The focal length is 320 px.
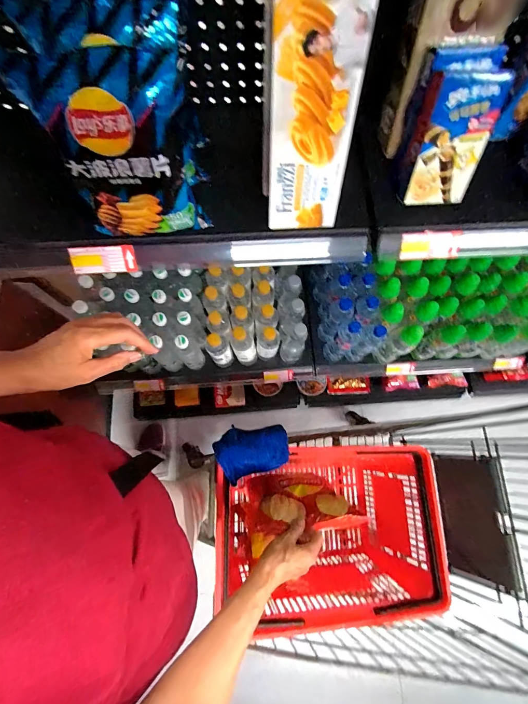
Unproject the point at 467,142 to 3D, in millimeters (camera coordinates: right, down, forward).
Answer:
(269, -276, 424)

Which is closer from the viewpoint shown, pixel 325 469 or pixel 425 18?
pixel 425 18

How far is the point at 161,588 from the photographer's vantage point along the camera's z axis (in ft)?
1.227

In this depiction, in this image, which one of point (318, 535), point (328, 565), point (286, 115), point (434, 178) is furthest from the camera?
point (328, 565)

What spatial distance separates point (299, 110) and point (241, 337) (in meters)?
0.531

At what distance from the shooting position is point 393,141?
1.597 ft

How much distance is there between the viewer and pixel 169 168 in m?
0.363

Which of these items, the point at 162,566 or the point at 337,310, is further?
the point at 337,310

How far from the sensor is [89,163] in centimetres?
34.6

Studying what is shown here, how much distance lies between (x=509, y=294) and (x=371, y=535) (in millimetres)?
753

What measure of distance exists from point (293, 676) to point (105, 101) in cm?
193.4

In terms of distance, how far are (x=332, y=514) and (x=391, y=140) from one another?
2.081 feet

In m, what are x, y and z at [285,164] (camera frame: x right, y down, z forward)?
(0.027, -0.232, 0.396)

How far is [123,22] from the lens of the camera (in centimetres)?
32.5

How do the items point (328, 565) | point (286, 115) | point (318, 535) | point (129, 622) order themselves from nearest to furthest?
point (129, 622)
point (286, 115)
point (318, 535)
point (328, 565)

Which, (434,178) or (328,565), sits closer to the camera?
(434,178)

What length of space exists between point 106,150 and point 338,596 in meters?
0.859

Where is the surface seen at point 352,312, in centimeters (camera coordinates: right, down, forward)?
(24.4, -10.9, 87.7)

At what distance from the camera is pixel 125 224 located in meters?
0.434

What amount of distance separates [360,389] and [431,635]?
30.71 inches

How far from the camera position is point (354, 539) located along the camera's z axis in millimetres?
912

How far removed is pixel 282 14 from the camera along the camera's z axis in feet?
0.948

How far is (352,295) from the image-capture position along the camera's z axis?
0.905 metres
